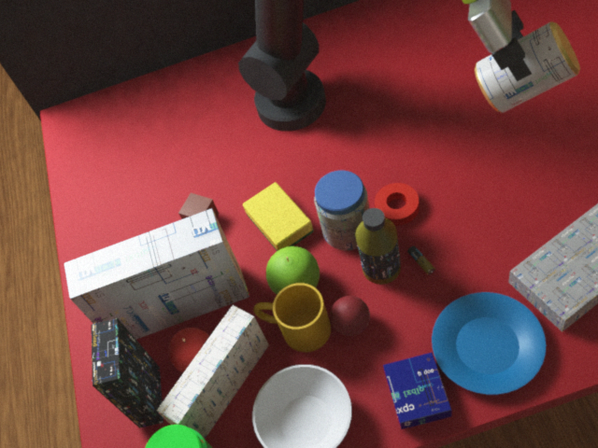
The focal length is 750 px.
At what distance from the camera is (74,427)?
1.801 meters

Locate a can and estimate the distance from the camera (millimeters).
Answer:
(540, 60), 917 millimeters

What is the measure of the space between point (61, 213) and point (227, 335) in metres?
0.467

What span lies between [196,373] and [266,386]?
0.101 meters

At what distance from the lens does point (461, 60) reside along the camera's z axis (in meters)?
1.338

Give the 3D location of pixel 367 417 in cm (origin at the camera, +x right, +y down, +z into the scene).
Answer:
(9.3, 26.3, 101.8)

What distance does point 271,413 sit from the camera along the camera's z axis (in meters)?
1.029

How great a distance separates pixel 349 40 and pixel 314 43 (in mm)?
194

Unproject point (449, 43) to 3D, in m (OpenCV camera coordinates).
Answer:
(0.274, -0.329, 1.365)

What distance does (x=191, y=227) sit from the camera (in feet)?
3.399

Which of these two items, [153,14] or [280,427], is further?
[153,14]

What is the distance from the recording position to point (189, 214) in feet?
3.947

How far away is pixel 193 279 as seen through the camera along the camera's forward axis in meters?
1.064

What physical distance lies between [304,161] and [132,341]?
17.47 inches

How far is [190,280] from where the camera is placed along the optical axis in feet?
3.486

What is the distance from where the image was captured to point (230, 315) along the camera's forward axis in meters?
1.027

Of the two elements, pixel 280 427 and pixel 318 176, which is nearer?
pixel 280 427

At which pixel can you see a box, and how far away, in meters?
(215, 373), 0.987 meters

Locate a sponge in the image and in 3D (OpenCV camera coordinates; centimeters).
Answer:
[277,217], at (-3.3, -1.0, 118.2)

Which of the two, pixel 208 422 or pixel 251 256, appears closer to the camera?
pixel 208 422
